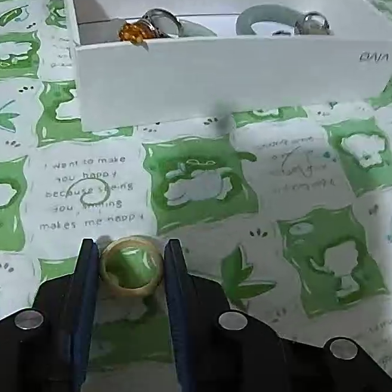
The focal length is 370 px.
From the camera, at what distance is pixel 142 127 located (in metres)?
0.165

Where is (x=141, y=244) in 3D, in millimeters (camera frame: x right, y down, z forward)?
(-19, 18, 132)

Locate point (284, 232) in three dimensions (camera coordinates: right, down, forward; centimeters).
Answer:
(3.6, 1.5, 14.7)

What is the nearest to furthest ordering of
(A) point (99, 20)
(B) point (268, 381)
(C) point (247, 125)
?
(B) point (268, 381) < (C) point (247, 125) < (A) point (99, 20)

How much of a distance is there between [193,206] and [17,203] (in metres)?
0.070

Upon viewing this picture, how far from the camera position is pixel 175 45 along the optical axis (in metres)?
0.133

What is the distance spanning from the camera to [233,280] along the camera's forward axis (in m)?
0.131

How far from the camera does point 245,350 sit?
7.4 cm

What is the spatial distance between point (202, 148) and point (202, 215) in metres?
0.034

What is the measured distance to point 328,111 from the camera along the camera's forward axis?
195 millimetres

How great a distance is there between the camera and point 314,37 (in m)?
0.153

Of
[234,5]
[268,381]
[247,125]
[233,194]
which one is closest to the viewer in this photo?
[268,381]

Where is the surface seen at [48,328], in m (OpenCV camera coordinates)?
(-0.032, 0.031, 0.074)

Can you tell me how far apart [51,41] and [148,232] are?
0.133m

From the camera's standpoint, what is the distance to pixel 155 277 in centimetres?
12.6

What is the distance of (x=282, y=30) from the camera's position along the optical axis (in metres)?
0.229

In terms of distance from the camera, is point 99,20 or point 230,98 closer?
point 230,98

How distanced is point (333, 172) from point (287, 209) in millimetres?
36

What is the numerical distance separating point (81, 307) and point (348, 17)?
23.7cm

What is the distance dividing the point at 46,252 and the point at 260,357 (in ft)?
0.281

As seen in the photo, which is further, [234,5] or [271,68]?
[234,5]

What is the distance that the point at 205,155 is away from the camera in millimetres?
162

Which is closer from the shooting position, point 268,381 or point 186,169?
point 268,381
